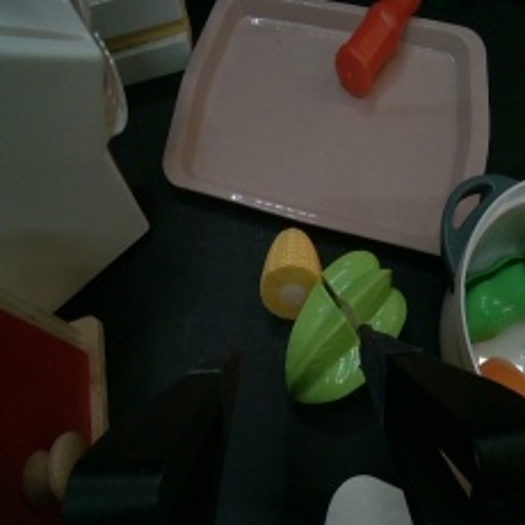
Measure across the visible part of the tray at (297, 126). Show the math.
Physical size ≈ 21.9 cm
Opposite edges: (182, 76), (486, 150)
Apparent size = √((486 - 182)² + (150 - 76)²) = 313 px
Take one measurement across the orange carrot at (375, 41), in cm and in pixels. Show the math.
Physical size ≈ 2.9 cm
Opposite edges: (357, 29), (394, 53)
Apparent size = √((394 - 357)² + (53 - 29)²) = 44 px
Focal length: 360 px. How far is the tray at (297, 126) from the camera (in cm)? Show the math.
Distance from the camera = focal length · physical size / apparent size = 360 · 21.9 / 313 = 25.2 cm
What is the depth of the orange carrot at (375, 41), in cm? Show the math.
Distance from the camera = focal length · physical size / apparent size = 360 · 2.9 / 44 = 23.7 cm
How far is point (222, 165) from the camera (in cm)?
25.7
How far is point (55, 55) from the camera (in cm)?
14.5
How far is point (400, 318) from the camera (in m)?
0.189
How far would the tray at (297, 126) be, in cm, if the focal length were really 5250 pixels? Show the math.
Distance from the camera = focal length · physical size / apparent size = 5250 · 21.9 / 313 = 367.3 cm
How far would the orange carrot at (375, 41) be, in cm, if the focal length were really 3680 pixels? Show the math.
Distance from the camera = focal length · physical size / apparent size = 3680 · 2.9 / 44 = 242.5 cm
